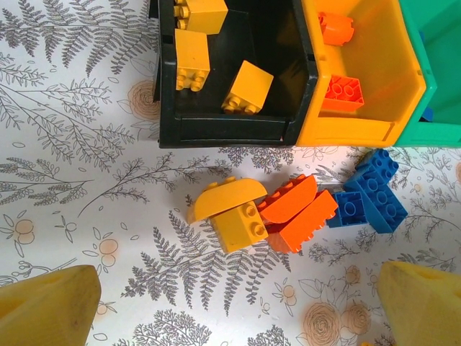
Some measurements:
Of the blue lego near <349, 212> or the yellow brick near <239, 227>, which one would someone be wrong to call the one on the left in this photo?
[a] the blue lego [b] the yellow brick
a
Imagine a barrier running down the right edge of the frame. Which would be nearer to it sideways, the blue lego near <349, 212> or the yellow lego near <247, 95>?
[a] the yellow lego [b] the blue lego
b
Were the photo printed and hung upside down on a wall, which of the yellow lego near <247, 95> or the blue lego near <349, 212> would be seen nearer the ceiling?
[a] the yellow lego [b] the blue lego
b
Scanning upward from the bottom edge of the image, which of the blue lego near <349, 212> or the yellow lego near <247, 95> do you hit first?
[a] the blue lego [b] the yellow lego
a
